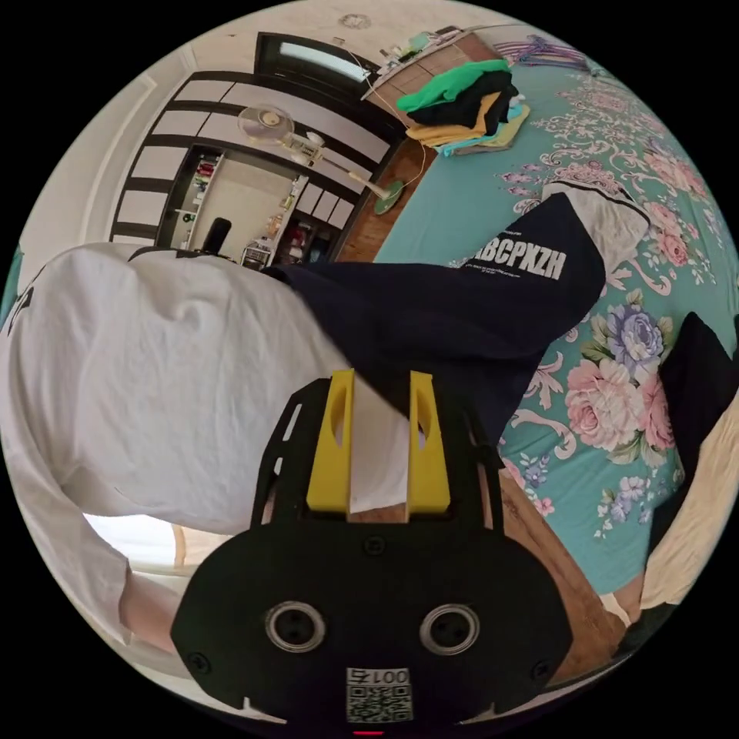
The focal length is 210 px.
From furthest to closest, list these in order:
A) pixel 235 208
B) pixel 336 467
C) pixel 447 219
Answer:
1. pixel 235 208
2. pixel 447 219
3. pixel 336 467

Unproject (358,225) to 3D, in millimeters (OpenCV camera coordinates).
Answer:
(-169, -1872, 2280)

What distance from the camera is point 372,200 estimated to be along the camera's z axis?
2093 millimetres

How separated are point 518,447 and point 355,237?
8.855ft

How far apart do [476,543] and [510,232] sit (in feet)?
1.707

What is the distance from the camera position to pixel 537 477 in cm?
28.5

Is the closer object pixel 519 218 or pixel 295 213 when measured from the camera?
pixel 519 218

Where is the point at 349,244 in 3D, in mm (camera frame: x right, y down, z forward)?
(-287, -1652, 2392)

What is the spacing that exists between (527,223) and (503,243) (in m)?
0.073

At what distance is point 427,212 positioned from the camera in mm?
595

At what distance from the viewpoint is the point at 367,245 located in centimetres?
202.6

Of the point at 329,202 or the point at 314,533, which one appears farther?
the point at 329,202

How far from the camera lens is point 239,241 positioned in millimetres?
2238

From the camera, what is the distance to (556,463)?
0.263 m

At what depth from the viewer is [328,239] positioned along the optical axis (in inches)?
99.04

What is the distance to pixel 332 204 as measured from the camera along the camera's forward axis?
212.2 cm

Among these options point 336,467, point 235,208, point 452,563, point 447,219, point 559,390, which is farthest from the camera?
point 235,208

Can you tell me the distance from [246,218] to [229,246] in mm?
446

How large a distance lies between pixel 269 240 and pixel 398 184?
5.727 feet

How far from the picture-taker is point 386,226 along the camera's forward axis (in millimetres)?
1805

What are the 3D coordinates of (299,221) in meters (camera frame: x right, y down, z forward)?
(-0.940, -2.002, 2.264)

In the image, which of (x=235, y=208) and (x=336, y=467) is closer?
(x=336, y=467)

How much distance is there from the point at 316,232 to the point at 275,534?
312.0cm
